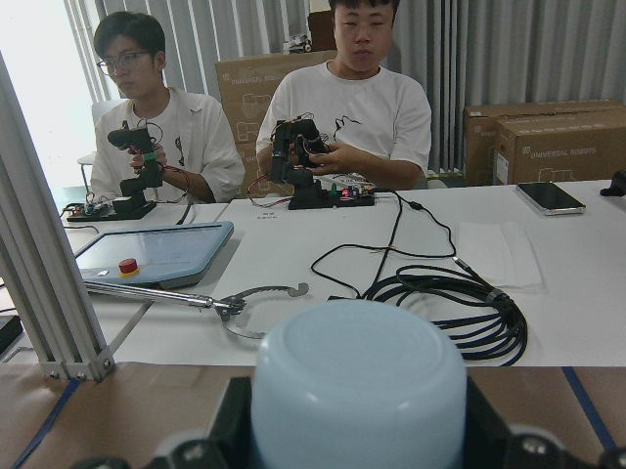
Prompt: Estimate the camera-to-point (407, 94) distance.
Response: 55.5 inches

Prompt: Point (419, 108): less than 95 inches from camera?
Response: yes

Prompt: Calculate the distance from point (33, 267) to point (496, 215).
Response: 31.2 inches

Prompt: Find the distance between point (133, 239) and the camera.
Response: 36.0 inches

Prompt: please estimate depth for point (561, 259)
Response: 28.8 inches

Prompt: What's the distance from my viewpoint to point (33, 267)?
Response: 15.9 inches

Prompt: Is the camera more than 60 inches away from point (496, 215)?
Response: no

